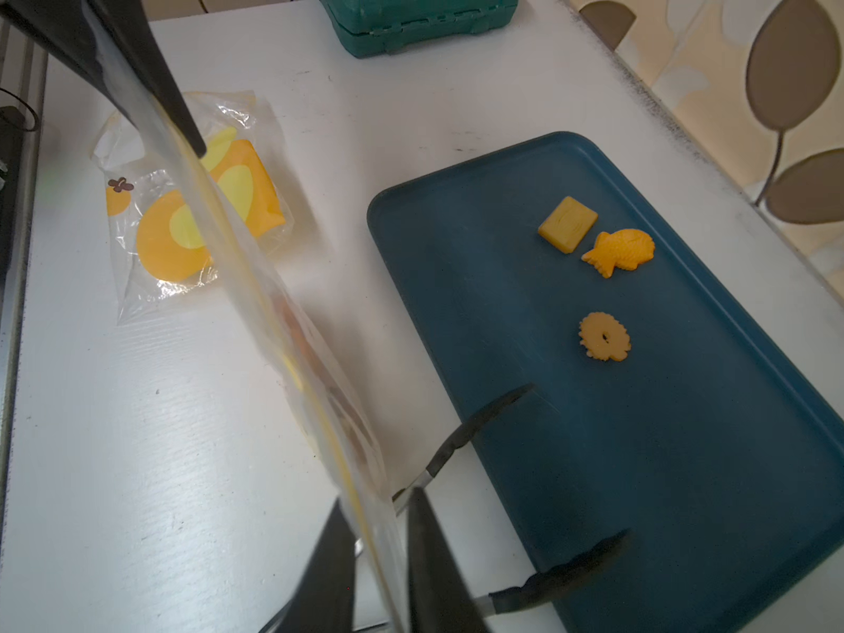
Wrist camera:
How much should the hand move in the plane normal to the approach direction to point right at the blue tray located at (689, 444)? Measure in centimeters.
Move 23.3 centimetres right and 11.5 centimetres down.
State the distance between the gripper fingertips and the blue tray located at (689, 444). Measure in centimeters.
I estimate 29.2 centimetres.
